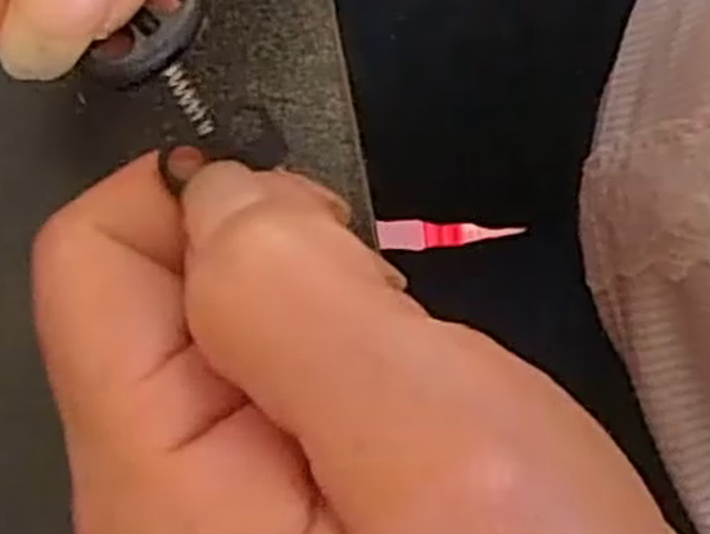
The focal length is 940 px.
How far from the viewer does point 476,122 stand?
17.75 inches

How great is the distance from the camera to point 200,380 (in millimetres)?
120

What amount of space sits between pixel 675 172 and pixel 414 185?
0.188m

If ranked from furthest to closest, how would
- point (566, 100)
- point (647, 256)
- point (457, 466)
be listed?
1. point (566, 100)
2. point (647, 256)
3. point (457, 466)

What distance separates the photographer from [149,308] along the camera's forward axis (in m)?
0.123

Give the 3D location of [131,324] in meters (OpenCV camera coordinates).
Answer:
(-0.029, 0.007, 0.121)

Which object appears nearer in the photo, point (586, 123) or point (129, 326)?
point (129, 326)

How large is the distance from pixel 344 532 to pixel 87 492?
34 millimetres

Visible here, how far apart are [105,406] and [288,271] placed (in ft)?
0.100

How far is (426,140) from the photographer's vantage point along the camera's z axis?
459mm

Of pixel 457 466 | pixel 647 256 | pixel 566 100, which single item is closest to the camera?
pixel 457 466

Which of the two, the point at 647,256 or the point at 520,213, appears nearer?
the point at 647,256

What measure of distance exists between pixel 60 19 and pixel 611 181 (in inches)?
9.81

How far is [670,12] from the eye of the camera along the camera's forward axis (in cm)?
33.5

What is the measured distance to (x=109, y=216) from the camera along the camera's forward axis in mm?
128

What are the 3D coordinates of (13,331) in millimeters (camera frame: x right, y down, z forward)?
(-73, 14, 199)

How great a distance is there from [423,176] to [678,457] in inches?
7.55

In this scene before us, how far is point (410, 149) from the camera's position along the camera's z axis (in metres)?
0.461

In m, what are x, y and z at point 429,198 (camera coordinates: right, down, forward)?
(0.037, -0.035, 0.477)

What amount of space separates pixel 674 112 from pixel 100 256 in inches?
9.16

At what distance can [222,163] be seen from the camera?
13.4 cm

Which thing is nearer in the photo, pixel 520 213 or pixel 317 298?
pixel 317 298

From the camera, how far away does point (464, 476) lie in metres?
0.106
